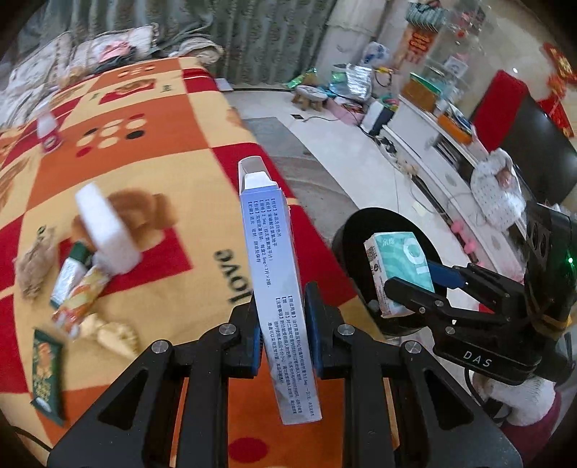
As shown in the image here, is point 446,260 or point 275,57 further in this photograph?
point 275,57

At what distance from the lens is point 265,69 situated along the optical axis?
1707mm

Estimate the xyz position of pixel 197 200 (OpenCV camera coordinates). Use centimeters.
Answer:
(-10.1, -4.0, 24.0)

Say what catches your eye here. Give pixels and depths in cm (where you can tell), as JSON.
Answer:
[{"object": "small white bottle", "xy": [49, 130]}, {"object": "green packet", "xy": [47, 374]}, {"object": "flat pale-blue tablet box", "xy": [280, 288], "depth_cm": 8.5}]

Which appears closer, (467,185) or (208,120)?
(208,120)

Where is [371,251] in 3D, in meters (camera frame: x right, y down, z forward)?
(0.068, 0.013, 0.166)

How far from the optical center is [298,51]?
5.408 ft

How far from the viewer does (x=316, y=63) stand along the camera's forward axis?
1.74m

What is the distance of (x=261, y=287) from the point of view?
8.5 cm

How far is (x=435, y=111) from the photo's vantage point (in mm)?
1121

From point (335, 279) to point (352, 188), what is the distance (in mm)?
993

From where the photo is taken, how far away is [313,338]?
78 millimetres

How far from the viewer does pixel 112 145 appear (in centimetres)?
25.8

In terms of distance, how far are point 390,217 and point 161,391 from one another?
0.36 m

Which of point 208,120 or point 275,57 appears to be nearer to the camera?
point 208,120

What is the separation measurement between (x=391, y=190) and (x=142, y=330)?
137.4 cm

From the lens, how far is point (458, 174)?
3.635 feet

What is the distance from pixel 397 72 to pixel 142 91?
2000mm
